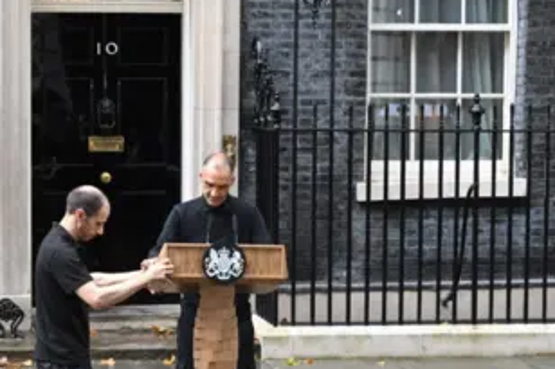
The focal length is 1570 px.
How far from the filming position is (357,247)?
486 inches

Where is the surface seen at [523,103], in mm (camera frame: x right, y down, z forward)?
(1932, -638, 12500)

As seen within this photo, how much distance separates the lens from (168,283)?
684 cm

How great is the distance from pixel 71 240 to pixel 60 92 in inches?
205

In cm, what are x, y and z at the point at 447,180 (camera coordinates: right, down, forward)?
(134, -3, 1245)

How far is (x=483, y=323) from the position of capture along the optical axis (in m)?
12.0

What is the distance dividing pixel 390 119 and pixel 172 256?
236 inches

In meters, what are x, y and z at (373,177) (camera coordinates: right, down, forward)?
(0.75, -0.06, 12.34)

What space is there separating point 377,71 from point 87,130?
2.37m

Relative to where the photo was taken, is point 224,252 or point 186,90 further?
point 186,90

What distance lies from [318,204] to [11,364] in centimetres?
283

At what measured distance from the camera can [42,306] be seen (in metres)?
6.96

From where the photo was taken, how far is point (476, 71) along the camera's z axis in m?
12.7

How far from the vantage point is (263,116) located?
11690 millimetres

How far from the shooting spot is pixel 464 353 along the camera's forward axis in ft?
36.3

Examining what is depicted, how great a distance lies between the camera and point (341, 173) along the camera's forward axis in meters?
12.3

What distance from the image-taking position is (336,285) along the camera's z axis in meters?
12.4

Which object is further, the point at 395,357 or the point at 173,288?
the point at 395,357

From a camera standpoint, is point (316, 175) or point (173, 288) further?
point (316, 175)

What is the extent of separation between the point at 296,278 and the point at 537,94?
244 centimetres

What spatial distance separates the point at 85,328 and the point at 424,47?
246 inches
